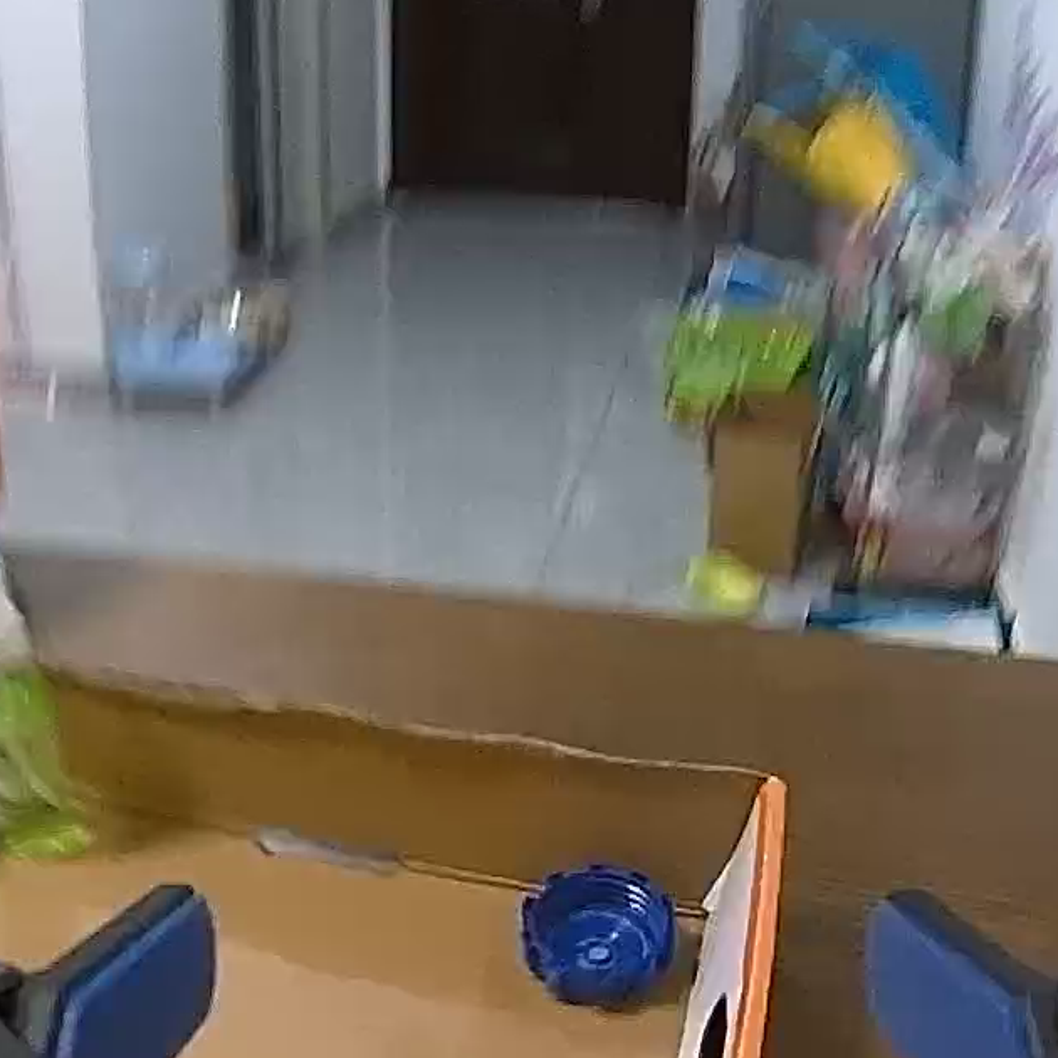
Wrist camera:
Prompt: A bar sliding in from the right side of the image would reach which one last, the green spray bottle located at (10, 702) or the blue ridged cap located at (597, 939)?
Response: The green spray bottle

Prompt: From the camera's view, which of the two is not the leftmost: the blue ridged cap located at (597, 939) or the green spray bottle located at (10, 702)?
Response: The blue ridged cap

